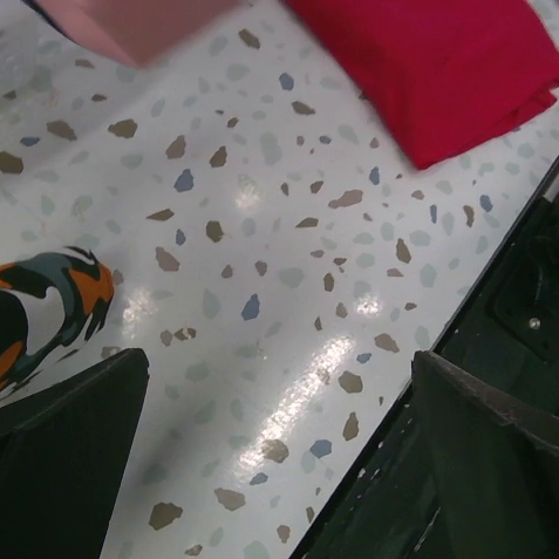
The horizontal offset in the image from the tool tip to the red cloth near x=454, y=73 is 0.137 meters to the right.
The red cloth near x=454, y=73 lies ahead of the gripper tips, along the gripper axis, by 0.308 meters.
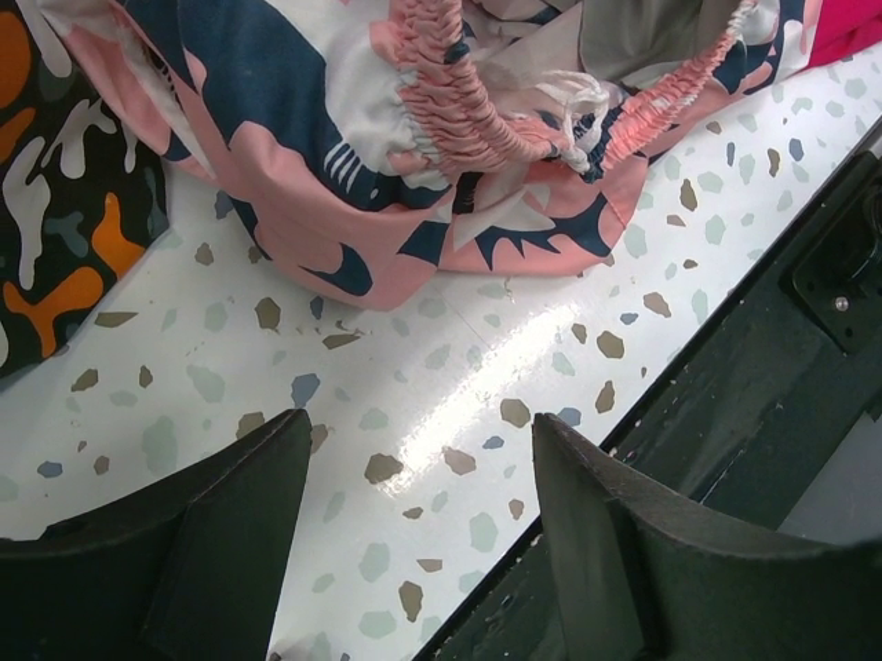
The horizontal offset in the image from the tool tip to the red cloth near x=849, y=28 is 0.280 meters to the right.
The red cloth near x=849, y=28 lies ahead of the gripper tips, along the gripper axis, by 0.311 meters.
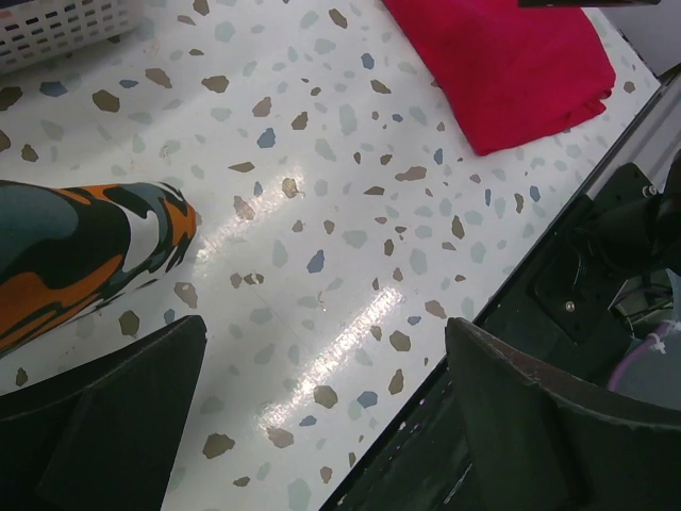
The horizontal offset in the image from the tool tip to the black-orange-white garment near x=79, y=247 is 0.074 meters to the left.
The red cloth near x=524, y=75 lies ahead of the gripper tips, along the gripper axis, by 0.302 meters.
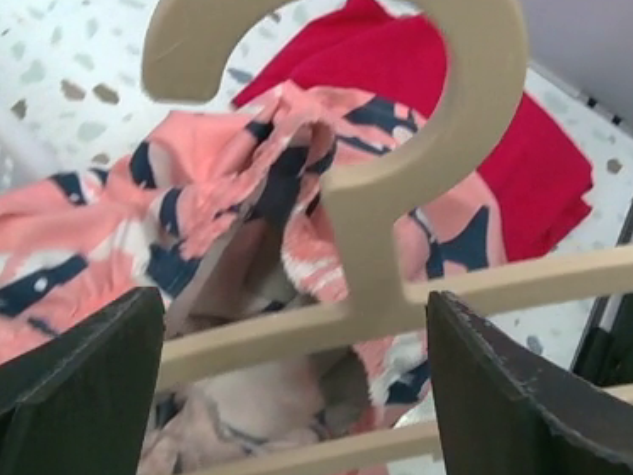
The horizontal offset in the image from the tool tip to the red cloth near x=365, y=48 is 0.040 meters to the right.
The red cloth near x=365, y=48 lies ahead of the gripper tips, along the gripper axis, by 0.369 meters.
